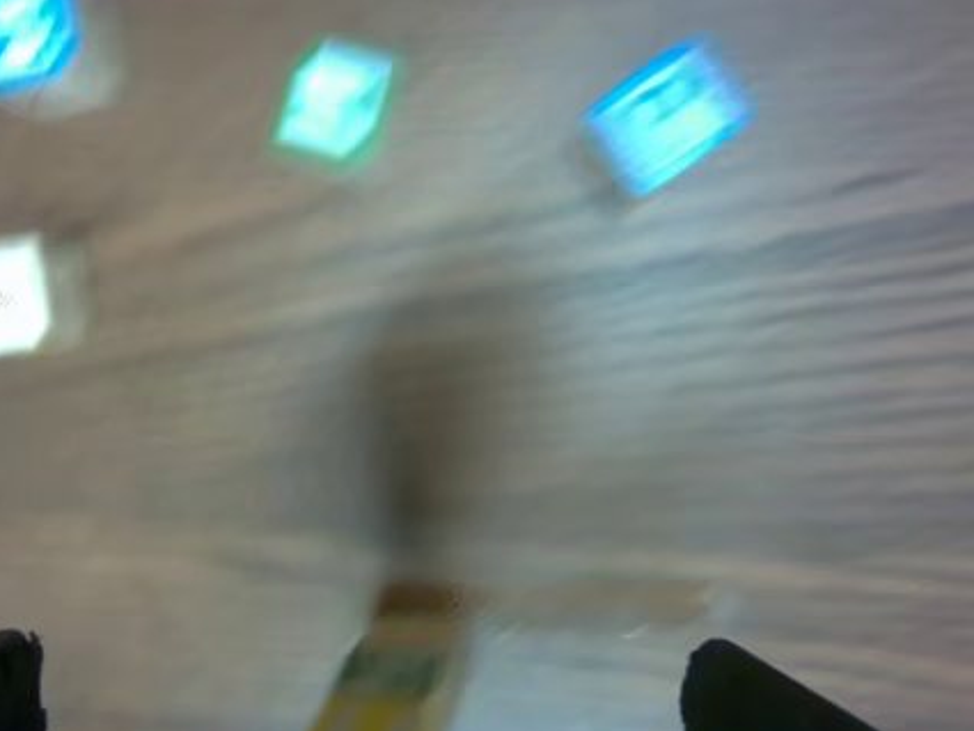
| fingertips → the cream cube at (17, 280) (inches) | 8.0 |
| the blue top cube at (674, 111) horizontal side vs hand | right |
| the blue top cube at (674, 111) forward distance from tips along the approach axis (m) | 0.144 |
